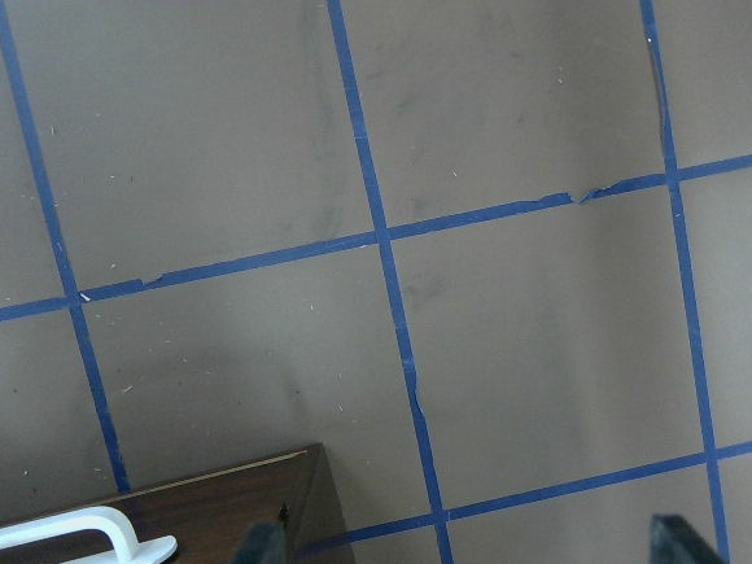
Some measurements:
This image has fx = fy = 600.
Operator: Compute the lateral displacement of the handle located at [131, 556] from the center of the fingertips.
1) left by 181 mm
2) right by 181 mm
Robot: 1)
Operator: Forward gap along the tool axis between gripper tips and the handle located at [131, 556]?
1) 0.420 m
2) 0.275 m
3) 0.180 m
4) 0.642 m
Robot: 3)
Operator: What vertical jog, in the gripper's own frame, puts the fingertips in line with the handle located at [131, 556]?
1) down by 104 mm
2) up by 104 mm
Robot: 1)
